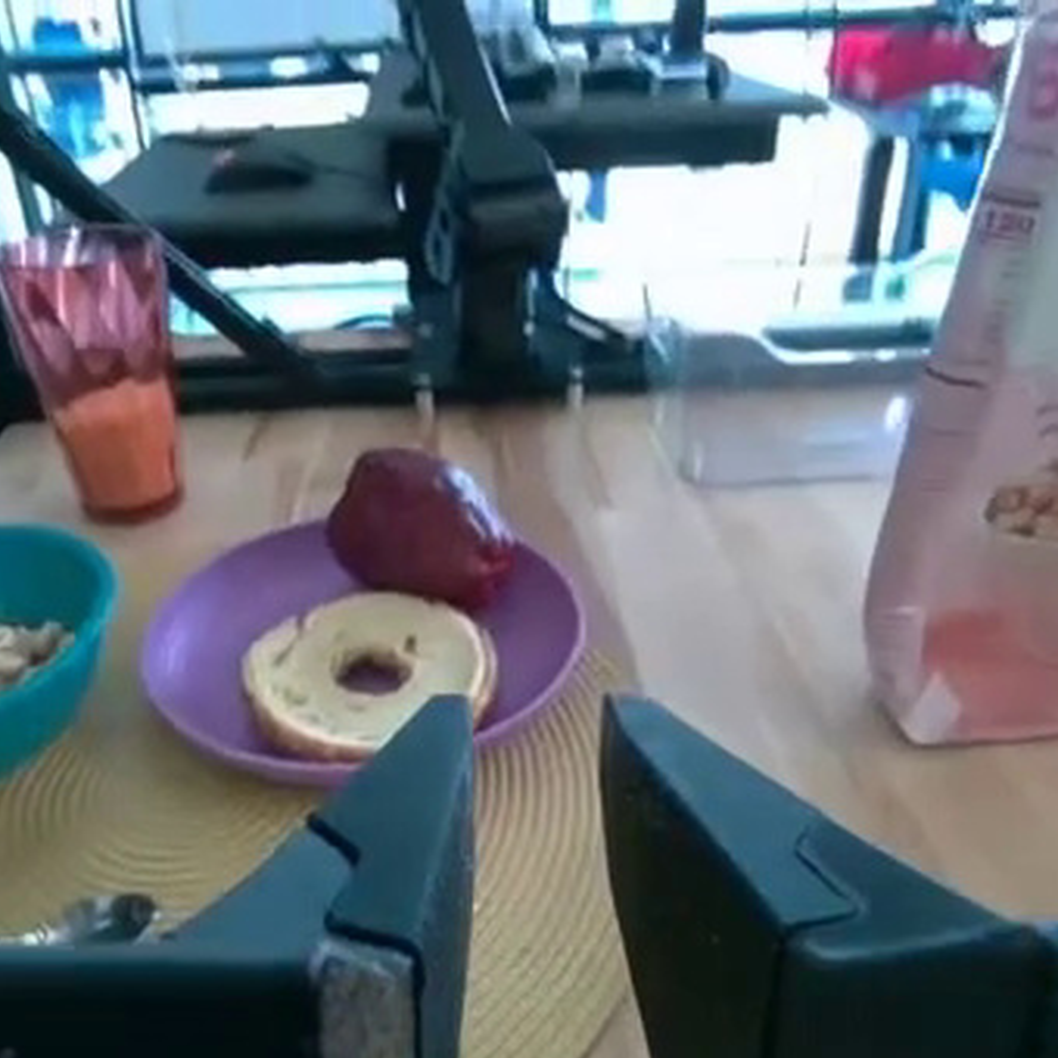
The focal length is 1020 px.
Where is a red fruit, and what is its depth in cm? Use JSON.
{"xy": [418, 539], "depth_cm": 45.4}
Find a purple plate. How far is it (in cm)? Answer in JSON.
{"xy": [275, 577], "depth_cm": 50.8}
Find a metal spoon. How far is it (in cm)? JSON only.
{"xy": [101, 916], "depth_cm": 34.5}
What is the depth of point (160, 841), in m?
0.383
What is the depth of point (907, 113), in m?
2.434
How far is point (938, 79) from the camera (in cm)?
249.9
